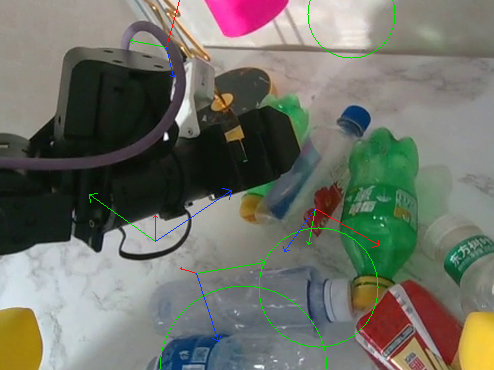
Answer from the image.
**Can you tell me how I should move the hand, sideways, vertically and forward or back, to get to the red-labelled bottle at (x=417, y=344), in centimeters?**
right by 10.1 cm, down by 13.3 cm, forward by 12.1 cm

